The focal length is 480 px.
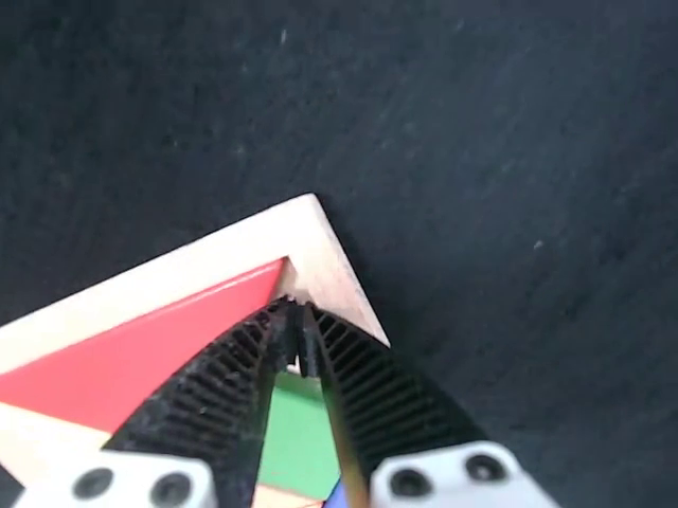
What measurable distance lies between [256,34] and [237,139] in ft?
0.068

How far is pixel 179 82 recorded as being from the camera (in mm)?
96

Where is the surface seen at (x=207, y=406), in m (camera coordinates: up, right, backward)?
(-0.030, -0.024, -0.090)

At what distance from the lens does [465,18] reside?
0.090m

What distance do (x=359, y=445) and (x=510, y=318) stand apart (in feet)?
0.185

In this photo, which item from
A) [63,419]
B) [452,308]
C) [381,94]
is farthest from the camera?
[63,419]

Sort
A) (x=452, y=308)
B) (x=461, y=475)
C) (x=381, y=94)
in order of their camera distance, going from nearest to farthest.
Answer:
1. (x=461, y=475)
2. (x=381, y=94)
3. (x=452, y=308)

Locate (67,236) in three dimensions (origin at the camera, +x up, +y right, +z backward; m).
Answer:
(0.003, -0.062, -0.114)

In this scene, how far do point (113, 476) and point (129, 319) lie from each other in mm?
59

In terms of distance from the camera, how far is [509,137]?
9.9 cm

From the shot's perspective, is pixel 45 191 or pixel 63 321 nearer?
pixel 45 191

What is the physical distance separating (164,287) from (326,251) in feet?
0.141

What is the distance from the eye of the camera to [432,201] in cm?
10.6

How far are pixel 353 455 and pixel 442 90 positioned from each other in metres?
0.071

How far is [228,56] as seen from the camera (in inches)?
3.69

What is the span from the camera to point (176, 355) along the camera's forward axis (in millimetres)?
131

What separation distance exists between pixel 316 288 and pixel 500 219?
0.153ft

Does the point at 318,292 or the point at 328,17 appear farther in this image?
the point at 318,292

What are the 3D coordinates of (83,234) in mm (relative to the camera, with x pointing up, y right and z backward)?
(3, -59, -113)

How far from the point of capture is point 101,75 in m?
0.096

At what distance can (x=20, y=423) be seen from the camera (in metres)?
0.146

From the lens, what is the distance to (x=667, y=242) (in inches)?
4.34

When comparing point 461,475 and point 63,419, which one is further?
point 63,419
